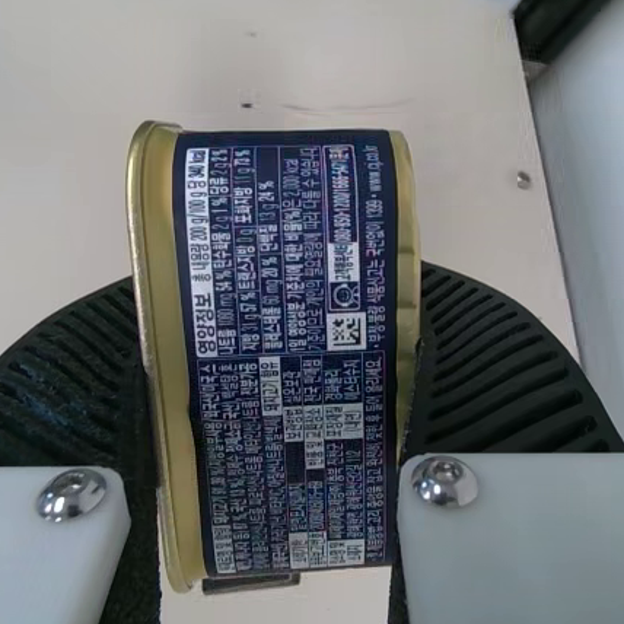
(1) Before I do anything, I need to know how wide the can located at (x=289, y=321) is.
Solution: 1.7 in
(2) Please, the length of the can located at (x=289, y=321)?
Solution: 3.0 in
